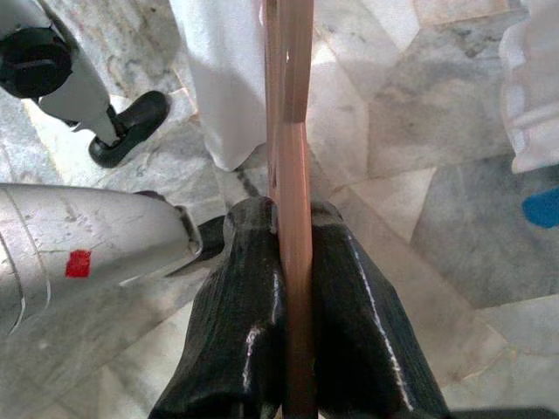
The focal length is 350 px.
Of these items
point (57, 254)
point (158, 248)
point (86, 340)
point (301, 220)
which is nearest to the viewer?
point (301, 220)

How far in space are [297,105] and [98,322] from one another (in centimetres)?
75.7

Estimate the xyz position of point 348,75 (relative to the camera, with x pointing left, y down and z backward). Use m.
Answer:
(-0.144, -0.282, -0.750)

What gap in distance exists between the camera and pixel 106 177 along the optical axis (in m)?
0.706

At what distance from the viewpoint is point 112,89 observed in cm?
71.4

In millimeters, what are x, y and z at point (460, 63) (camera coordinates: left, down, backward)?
(-390, -313, -761)

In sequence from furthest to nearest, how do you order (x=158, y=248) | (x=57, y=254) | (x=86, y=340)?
(x=86, y=340) > (x=158, y=248) > (x=57, y=254)

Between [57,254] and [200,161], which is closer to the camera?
[57,254]

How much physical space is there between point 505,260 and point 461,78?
1.303ft

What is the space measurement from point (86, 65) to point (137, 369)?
55.2 cm

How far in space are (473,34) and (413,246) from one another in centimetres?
48.5

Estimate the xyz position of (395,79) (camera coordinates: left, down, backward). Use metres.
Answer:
(-0.246, -0.274, -0.753)

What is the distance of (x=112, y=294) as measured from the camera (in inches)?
27.28

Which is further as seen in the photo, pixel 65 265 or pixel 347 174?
pixel 347 174

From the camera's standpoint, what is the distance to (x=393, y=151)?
2.425ft

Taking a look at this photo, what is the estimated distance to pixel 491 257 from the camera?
72.9cm

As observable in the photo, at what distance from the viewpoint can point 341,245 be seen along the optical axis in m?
0.066

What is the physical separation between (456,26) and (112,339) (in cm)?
97.1

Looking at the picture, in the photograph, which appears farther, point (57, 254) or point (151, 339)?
point (151, 339)

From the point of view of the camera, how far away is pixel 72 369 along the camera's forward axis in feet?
2.240

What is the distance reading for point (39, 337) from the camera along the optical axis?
2.251 feet

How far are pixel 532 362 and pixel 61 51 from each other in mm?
944

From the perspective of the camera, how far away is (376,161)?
73.6 centimetres
